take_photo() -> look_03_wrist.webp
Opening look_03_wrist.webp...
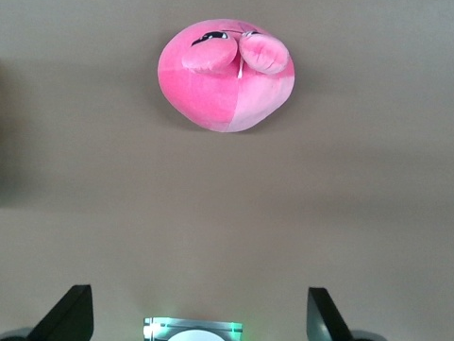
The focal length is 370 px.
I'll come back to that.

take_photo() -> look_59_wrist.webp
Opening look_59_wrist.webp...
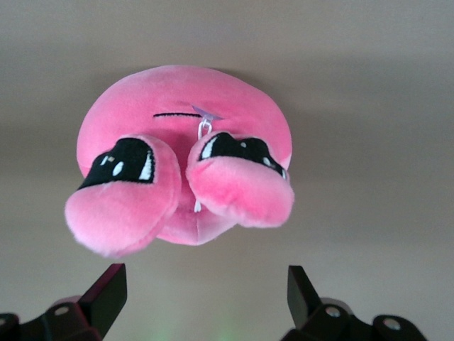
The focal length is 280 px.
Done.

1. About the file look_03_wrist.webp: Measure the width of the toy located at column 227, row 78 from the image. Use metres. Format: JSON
{"answer_m": 0.153}
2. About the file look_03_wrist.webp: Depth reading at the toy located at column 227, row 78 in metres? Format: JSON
{"answer_m": 0.414}
